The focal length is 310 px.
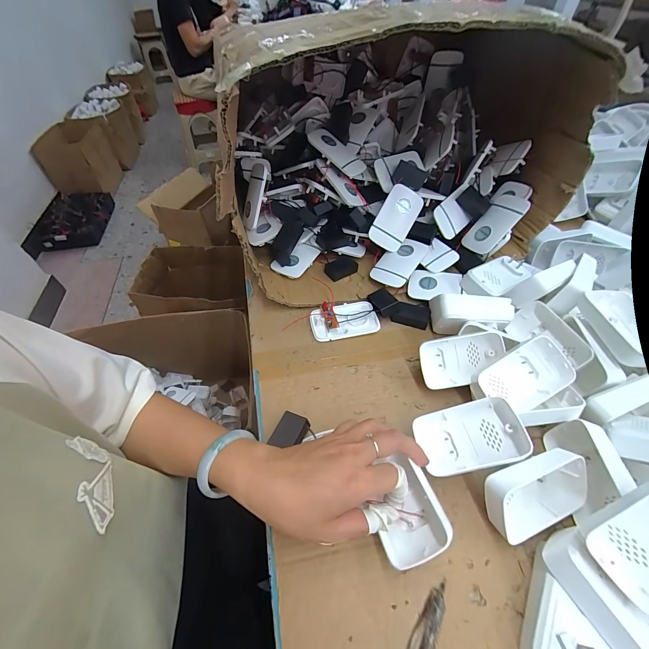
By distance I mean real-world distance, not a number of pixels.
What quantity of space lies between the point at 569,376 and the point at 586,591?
0.185 metres

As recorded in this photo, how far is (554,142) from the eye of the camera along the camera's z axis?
1.500 ft

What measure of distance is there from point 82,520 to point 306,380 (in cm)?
24.6

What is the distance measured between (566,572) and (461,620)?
0.092 metres

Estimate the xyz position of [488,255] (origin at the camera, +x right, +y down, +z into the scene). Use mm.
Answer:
(256, -112, 494)

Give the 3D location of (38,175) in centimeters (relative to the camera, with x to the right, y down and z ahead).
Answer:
(-188.5, -98.2, 187.3)

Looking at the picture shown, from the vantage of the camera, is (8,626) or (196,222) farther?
(196,222)

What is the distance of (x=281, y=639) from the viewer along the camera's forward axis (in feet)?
0.840

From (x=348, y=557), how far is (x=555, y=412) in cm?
24.7

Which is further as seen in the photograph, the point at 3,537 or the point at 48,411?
the point at 48,411

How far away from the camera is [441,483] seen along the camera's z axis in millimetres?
325

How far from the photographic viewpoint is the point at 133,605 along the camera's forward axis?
0.234 m

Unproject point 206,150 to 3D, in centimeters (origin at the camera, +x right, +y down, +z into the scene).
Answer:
(-89.5, -130.9, 219.7)

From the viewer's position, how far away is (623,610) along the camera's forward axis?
0.242m

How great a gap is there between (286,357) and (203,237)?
4.080 feet

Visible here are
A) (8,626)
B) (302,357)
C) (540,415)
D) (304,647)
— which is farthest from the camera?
(302,357)

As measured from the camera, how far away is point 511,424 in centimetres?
31.1

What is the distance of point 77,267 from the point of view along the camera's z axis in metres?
1.640

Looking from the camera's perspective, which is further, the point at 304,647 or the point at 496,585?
the point at 496,585

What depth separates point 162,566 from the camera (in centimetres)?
28.1

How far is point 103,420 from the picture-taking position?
11.02 inches

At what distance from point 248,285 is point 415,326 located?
27.1cm

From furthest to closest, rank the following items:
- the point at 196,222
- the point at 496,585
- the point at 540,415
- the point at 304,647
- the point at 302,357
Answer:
the point at 196,222, the point at 302,357, the point at 540,415, the point at 496,585, the point at 304,647
